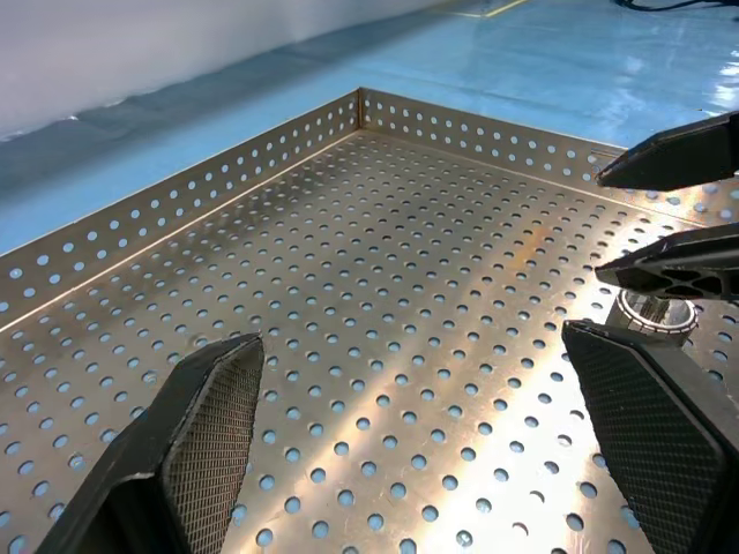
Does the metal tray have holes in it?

Yes, the tray is covered in small round holes.

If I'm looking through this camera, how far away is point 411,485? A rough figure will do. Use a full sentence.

The estimated depth of point 411,485 from the camera is 192 millimeters.

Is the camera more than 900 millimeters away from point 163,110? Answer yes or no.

No

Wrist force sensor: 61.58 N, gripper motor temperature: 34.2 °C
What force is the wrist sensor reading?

The wrist force sensor reads 61.58 N.

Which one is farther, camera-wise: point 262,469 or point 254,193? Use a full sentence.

Measured from the camera, the farther of point 262,469 and point 254,193 is point 254,193.

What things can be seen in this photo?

There is a perforated metal tray, a small round metallic object, black gripper fingers, a shiny blue surface, a yellow line and a dark cable.

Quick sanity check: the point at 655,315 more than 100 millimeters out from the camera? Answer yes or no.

Yes

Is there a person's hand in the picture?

No, there isn't.

